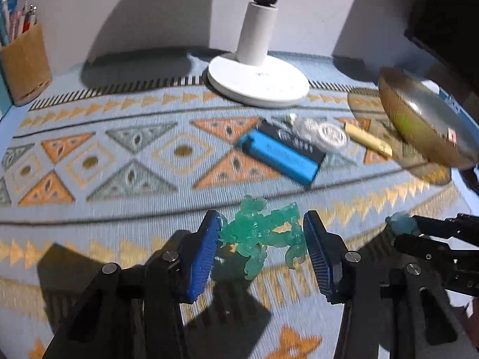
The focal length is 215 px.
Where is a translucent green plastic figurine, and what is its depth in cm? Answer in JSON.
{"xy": [263, 234], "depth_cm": 11.3}
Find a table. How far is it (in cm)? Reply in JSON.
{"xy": [123, 143], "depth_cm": 18.7}
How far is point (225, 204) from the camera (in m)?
0.172
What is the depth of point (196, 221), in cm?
15.6
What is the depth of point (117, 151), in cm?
17.9
